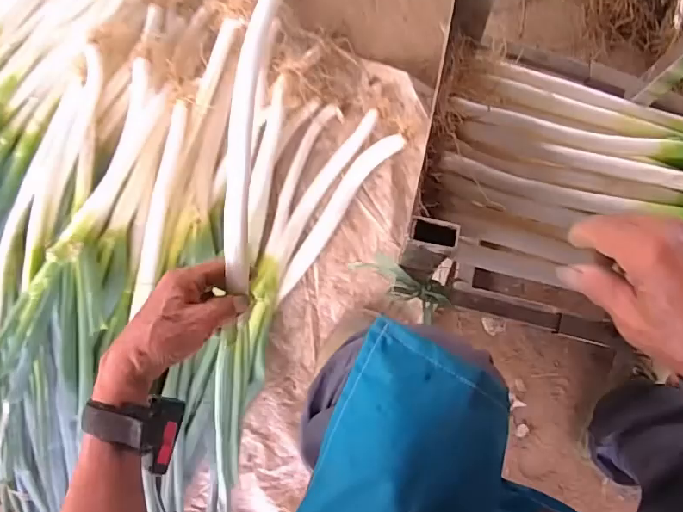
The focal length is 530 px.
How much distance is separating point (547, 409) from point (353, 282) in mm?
357

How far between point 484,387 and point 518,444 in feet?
1.653

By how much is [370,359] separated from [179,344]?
169 mm

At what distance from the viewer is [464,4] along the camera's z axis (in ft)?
1.759

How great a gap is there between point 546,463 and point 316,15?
2.674 feet

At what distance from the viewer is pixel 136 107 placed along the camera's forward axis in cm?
70.4

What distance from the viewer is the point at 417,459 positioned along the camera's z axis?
301mm

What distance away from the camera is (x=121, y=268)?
682 mm

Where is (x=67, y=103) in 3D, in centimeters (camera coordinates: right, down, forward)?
(-40.4, -23.3, 69.1)

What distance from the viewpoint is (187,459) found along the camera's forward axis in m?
0.704

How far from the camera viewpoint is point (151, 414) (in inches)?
16.55

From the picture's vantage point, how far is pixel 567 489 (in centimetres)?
73.1

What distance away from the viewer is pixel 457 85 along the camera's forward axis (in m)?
0.529

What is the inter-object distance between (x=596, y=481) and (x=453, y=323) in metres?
0.357

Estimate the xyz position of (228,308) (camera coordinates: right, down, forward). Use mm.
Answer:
(-97, 45, 451)

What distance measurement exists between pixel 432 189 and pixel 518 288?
0.303 m

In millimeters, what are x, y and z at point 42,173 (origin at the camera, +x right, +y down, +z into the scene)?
(-420, -122, 659)

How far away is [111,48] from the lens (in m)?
0.752
